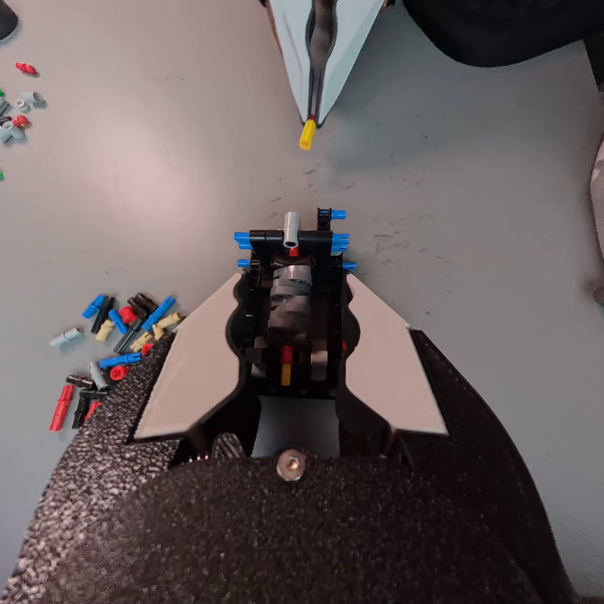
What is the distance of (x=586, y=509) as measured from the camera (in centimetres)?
12.4

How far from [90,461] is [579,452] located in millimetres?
208

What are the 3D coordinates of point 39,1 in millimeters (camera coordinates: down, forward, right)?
(-268, 225, -234)

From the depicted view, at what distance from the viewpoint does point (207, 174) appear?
7.04 inches

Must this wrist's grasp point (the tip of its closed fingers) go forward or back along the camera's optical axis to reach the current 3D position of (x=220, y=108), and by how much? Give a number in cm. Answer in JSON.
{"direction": "forward", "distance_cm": 3.9}

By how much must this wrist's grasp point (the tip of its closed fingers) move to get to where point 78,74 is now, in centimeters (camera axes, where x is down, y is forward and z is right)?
(-16.9, 5.1, -18.0)

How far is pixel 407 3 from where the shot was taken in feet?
0.675

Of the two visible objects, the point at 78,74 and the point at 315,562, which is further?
the point at 78,74

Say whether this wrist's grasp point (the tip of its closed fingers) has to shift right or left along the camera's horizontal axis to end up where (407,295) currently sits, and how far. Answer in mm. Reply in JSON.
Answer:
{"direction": "right", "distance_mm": 64}

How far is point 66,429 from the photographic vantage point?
0.141 meters

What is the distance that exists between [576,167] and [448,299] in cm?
13.1

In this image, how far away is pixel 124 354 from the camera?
5.90 inches

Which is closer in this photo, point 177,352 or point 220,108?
point 177,352

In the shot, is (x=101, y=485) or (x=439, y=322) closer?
(x=101, y=485)

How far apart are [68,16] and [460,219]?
36.6cm

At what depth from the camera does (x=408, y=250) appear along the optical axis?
0.161 m

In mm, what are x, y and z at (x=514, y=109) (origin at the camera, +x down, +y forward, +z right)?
(-138, 182, 153)

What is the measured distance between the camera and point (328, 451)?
13.5cm

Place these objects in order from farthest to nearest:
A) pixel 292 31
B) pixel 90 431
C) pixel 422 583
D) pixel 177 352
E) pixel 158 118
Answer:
pixel 158 118 → pixel 292 31 → pixel 177 352 → pixel 90 431 → pixel 422 583

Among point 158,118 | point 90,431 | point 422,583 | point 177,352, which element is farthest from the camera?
point 158,118

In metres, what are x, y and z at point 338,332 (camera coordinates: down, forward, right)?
(0.017, 0.139, 0.020)

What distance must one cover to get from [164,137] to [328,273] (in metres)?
0.163

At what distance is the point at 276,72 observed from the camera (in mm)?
198

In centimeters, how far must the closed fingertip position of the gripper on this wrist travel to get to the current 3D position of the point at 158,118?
16.9

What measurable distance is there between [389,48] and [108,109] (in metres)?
0.224

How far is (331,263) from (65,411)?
16.9cm

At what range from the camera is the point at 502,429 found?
6.2cm
